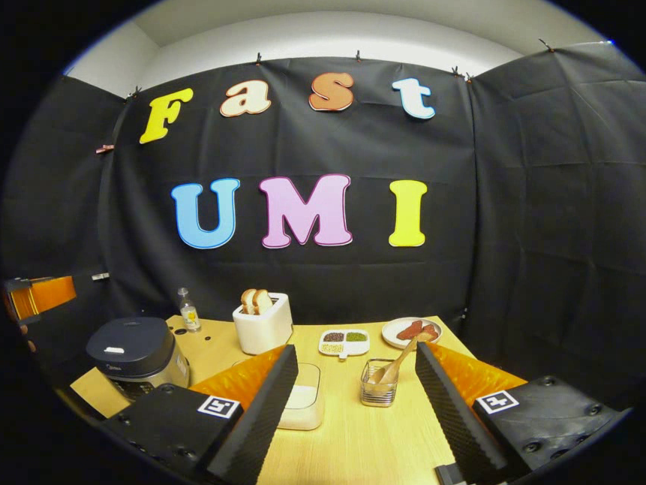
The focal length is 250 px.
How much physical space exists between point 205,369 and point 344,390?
15.77 inches

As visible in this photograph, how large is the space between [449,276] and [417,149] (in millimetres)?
691

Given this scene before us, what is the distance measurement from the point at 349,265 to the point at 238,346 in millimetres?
552

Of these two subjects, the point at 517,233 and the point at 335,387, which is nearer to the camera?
the point at 335,387

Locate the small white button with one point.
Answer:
(113,350)

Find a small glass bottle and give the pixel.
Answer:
(189,311)

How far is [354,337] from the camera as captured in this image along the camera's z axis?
72.9cm

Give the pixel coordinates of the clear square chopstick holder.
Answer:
(377,389)

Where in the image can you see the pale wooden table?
(352, 444)

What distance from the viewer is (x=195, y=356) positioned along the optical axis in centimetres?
60.3

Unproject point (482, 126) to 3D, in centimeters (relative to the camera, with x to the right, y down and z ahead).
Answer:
(81.8, -70.6, 92.7)

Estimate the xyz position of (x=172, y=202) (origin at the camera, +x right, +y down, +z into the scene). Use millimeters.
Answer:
(-664, -193, 894)

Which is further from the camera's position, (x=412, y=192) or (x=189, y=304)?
(x=412, y=192)

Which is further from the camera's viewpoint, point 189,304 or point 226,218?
point 226,218

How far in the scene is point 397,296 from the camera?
987 millimetres

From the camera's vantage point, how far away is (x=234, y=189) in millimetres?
927

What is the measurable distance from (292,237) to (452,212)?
0.73 m

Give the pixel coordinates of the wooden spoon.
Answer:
(401,356)

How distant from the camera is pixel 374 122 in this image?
3.121ft

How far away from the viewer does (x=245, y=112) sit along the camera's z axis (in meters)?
0.91

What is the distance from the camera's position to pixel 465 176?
99.1cm

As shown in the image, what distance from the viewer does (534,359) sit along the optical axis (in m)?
0.58
